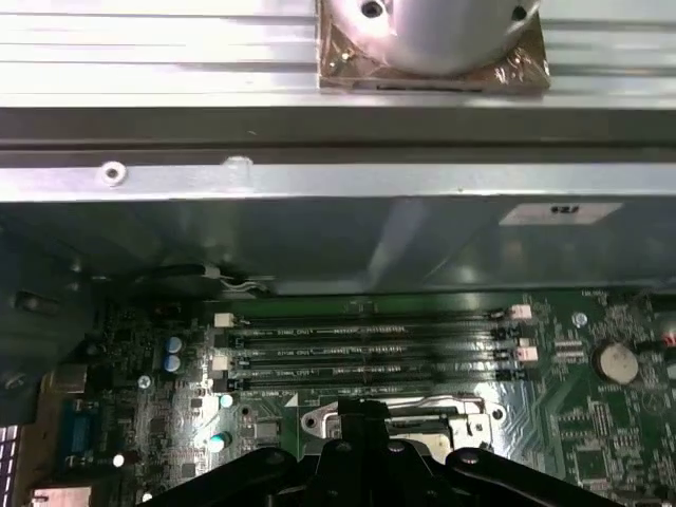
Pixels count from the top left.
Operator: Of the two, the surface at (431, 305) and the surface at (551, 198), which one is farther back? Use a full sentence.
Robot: Between the surface at (431, 305) and the surface at (551, 198), the more distant from the lens is the surface at (431, 305).
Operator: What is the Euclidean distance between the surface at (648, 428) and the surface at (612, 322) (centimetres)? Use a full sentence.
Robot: Measured in 3D, the distance from the surface at (648, 428) to the surface at (612, 322) is 5.6 centimetres.
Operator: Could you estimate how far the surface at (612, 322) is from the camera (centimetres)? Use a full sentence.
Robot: Measured from the camera, the surface at (612, 322) is 23.0 centimetres away.
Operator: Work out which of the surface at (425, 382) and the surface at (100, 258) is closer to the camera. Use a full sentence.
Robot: Between the surface at (425, 382) and the surface at (100, 258), the one that comes first in depth is the surface at (100, 258).
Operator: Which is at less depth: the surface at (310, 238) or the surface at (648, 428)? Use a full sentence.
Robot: In this photo, of the surface at (310, 238) and the surface at (648, 428), the one closer to the camera is the surface at (310, 238).
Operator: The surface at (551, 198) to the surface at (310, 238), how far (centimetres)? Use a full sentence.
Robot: The distance from the surface at (551, 198) to the surface at (310, 238) is 8.2 centimetres.
